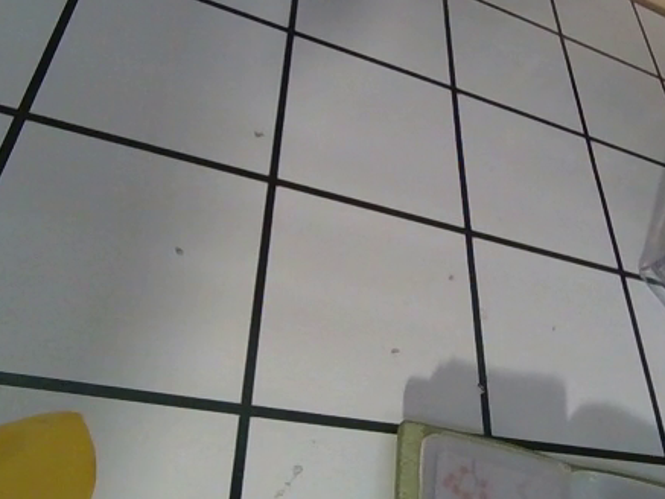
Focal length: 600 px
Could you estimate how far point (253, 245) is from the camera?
0.246 meters
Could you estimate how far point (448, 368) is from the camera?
0.251 meters
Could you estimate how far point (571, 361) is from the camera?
0.278 meters
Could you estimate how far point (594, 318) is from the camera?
0.297 meters
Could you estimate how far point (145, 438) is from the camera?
0.198 meters
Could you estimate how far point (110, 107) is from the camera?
0.253 meters
